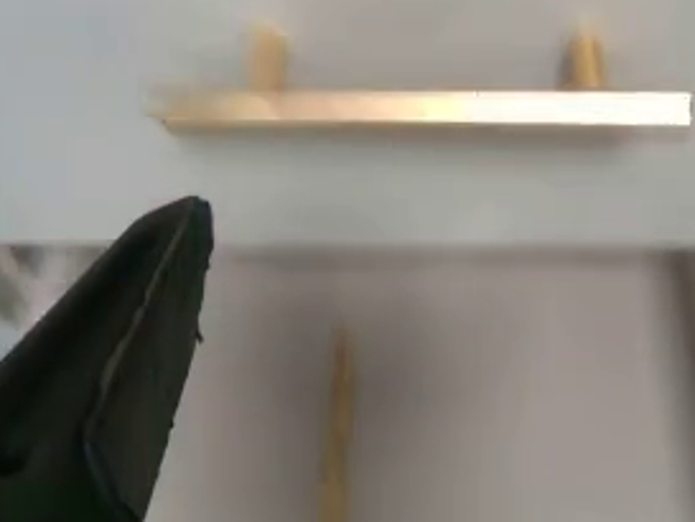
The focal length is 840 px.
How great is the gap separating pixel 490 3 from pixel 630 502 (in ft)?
0.986

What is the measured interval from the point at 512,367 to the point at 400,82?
0.265 meters

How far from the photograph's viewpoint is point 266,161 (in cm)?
25.7

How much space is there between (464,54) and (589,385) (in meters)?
0.278

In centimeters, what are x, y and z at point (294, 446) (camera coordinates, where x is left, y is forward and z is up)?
(2.7, 45.1, -9.8)

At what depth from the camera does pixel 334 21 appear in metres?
0.206

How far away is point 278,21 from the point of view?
0.207 m

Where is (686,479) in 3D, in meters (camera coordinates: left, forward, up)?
(-0.174, 0.410, -0.113)

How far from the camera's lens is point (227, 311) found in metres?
0.499

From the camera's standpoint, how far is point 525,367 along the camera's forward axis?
45.3cm

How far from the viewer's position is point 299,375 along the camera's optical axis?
47.2 cm

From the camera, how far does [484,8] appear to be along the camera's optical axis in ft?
0.655

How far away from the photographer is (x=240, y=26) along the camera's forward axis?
209 millimetres

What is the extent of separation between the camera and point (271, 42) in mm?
213

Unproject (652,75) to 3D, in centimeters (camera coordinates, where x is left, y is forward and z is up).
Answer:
(-8.3, 21.5, 5.0)

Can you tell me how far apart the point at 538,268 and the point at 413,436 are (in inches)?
4.83
